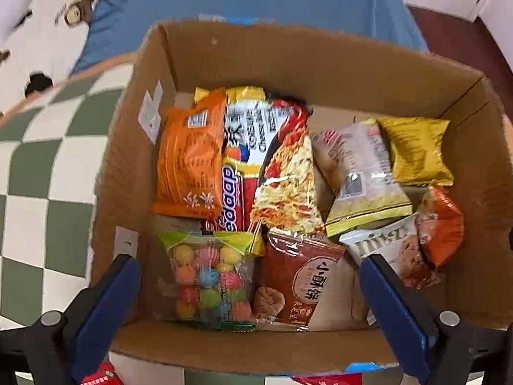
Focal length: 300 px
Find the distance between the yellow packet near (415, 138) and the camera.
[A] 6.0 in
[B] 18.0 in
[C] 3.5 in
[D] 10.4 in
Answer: D
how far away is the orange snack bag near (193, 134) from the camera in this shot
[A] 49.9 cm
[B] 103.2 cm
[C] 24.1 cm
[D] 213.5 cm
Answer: C
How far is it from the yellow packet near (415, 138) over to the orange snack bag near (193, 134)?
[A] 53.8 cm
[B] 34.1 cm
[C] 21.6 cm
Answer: C
